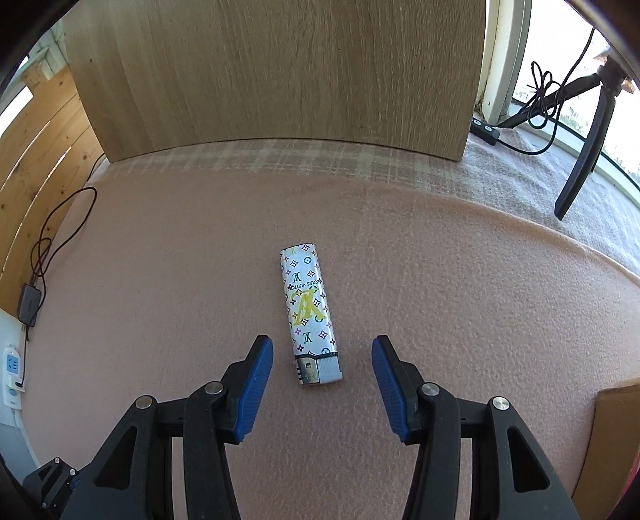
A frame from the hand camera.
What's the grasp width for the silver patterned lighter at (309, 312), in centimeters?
It measures about 2.3 cm.

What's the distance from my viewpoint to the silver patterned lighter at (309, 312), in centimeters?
Around 13.2 cm.

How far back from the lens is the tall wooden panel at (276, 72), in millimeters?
Approximately 154 mm.

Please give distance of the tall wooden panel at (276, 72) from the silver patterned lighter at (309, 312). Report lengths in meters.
About 0.198 m.

